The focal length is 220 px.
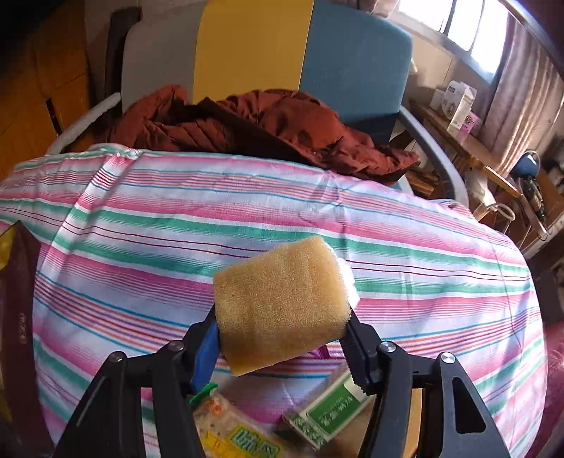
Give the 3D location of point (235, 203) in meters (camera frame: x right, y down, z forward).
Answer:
(-0.049, -0.046, 0.227)

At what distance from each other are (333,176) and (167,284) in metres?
0.239

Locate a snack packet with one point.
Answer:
(240, 437)

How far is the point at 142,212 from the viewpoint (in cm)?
20.5

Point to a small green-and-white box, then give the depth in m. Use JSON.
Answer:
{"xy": [326, 410], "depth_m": 0.109}

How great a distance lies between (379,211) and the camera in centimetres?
25.0

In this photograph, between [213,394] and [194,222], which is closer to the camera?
[213,394]

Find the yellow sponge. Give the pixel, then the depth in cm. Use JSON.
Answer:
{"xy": [280, 303], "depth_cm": 10.4}

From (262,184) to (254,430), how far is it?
242mm

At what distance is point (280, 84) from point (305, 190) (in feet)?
1.899

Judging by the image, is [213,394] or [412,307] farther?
[412,307]

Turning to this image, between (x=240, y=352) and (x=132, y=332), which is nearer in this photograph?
(x=240, y=352)

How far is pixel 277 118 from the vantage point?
1.086 ft

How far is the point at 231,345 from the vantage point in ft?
0.323

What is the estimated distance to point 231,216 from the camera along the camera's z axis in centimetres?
21.7

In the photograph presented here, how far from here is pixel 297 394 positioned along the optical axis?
137mm

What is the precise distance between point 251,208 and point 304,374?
16.8cm

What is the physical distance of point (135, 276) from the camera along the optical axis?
16.6 cm

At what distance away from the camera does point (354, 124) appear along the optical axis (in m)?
0.659

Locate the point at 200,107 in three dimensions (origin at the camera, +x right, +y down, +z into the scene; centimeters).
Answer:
(-15.6, -26.9, 33.6)
